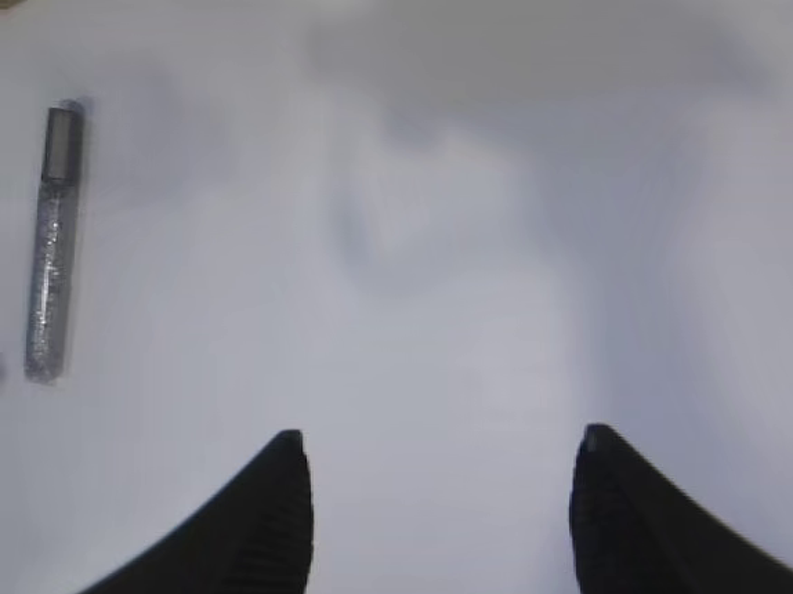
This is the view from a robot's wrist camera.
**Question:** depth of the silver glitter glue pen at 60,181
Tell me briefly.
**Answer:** Measured from the camera, the silver glitter glue pen at 60,181 is 305 mm away.

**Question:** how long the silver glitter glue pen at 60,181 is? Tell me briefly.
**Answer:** The estimate for the length of the silver glitter glue pen at 60,181 is 133 mm.

